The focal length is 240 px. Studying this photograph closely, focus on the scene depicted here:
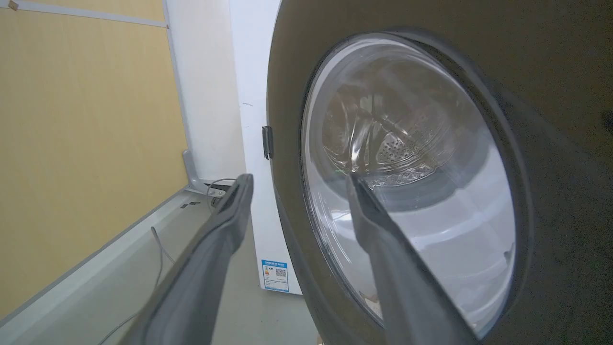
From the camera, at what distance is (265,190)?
50.7 cm

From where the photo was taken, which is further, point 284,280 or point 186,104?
point 186,104

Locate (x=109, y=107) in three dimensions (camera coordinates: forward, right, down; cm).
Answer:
(73.5, -62.6, -19.4)

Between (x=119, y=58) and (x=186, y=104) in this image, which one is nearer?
(x=119, y=58)

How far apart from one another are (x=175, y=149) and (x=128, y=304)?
0.61m

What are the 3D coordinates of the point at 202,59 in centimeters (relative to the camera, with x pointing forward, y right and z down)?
(95.0, -41.4, -44.2)

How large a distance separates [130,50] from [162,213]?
65.1cm

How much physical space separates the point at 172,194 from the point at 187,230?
0.656ft

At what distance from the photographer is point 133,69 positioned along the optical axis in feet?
2.63

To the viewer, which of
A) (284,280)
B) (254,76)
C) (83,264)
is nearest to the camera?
(254,76)

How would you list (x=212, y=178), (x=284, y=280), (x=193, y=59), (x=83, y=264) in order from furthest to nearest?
(x=212, y=178)
(x=193, y=59)
(x=83, y=264)
(x=284, y=280)

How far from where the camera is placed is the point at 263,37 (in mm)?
388

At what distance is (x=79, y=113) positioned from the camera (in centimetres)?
65.2

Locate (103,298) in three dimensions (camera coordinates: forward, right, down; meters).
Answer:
(0.668, -0.596, 0.393)

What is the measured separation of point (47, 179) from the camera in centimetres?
59.4

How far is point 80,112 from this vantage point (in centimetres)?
65.4

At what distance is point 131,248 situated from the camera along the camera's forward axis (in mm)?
862

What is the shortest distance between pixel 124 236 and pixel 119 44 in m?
0.67

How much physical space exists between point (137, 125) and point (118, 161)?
0.15 m

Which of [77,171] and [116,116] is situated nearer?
[77,171]

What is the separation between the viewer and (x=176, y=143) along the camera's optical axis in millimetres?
1039

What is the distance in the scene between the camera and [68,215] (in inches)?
25.70

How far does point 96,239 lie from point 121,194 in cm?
16.0
